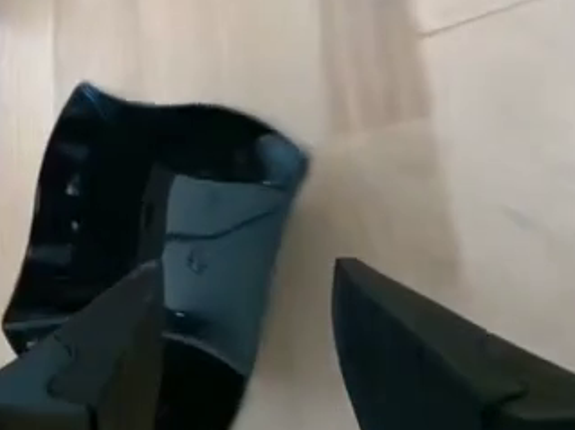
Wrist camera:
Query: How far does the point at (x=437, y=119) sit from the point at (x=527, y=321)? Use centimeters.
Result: about 5.2 cm
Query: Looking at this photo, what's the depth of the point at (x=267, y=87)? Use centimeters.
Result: about 17.7 cm
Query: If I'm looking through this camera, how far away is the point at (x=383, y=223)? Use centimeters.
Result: about 15.8 cm
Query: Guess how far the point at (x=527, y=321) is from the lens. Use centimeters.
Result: about 14.1 cm
